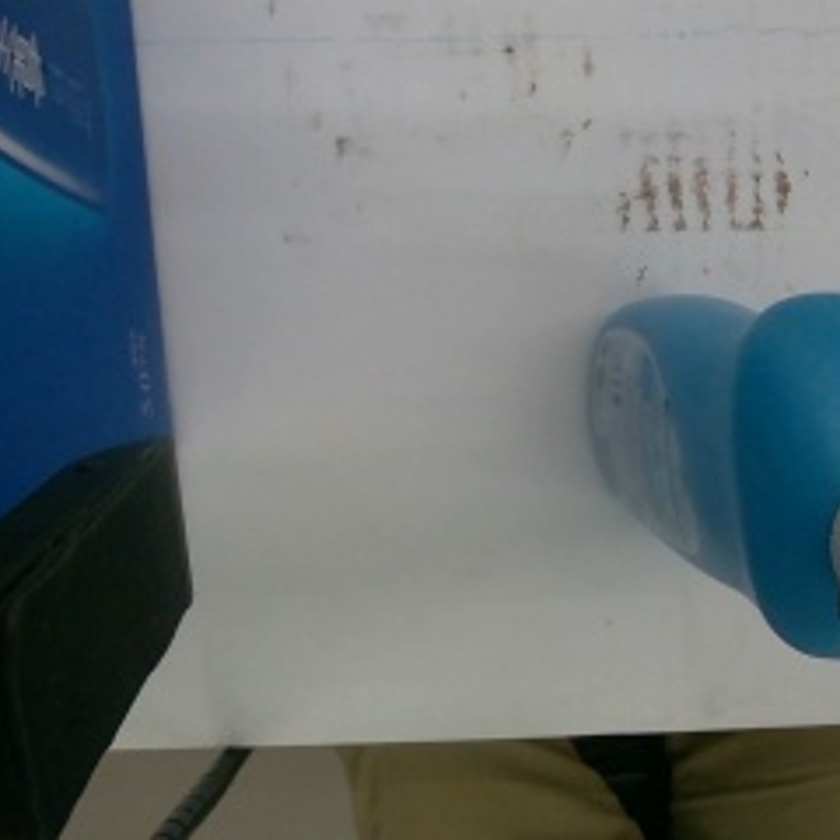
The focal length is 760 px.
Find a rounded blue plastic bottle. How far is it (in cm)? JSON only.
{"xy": [743, 400], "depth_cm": 17.0}
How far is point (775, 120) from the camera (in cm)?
30.8
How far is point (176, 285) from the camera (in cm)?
30.8
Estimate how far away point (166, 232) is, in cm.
30.5
